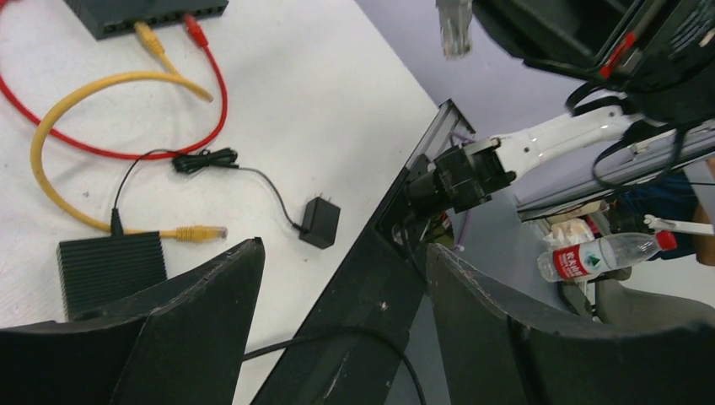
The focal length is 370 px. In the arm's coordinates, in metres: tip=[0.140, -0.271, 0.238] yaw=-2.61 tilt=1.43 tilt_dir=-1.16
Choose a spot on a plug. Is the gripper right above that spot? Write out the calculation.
Plug: pixel (321, 217)
Going straight down, the gripper lands at: (176, 325)
Gap right in the image ≈ 0.119 m
Gap up in the image ≈ 0.132 m
Image right, in the arm's axes = (cos(yaw), sin(yaw)) = (cos(-2.61), sin(-2.61)) = (-0.862, -0.507)
Image up, in the arm's axes = (-sin(yaw), cos(yaw)) = (0.507, -0.862)
Move = gap right × image right + gap up × image up = 0.119 × (-0.862, -0.507) + 0.132 × (0.507, -0.862) = (-0.036, -0.174) m
New position = tip + move = (0.140, -0.271) + (-0.036, -0.174) = (0.104, -0.445) m
Distance to move = √((-0.036)² + (-0.174)²) = 0.178 m
Lined up (within 0.02 m)? 0.178 ≥ 0.02, so no
